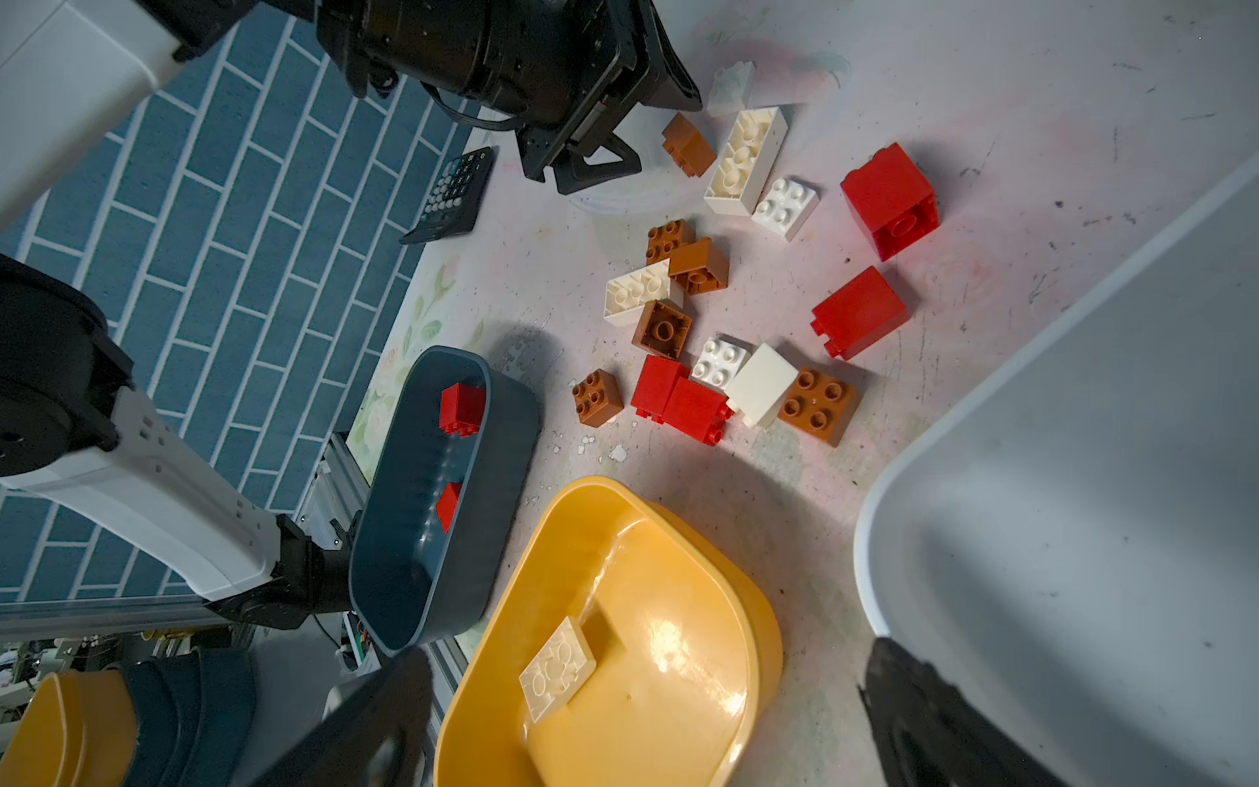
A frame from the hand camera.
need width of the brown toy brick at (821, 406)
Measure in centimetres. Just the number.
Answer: 4
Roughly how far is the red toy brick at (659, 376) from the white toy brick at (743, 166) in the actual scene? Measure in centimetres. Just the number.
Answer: 15
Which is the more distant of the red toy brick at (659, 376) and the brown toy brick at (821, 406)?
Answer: red toy brick
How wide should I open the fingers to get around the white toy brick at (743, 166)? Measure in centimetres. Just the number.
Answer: 4
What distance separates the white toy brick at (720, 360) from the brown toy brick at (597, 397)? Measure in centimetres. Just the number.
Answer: 10
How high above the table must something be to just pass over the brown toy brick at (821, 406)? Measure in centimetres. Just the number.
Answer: 2
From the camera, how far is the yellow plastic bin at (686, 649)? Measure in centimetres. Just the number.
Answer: 28
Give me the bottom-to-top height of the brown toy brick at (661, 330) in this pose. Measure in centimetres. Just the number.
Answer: 3
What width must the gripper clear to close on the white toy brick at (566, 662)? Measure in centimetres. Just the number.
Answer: 4
